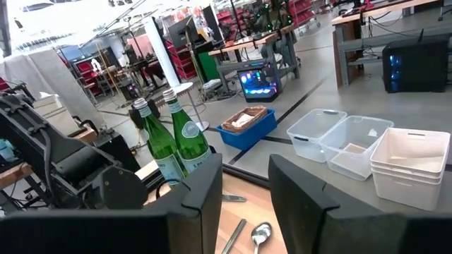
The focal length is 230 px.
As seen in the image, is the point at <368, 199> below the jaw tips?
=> Yes.
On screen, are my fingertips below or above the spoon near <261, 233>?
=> Above.
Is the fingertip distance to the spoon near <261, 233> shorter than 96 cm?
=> Yes.
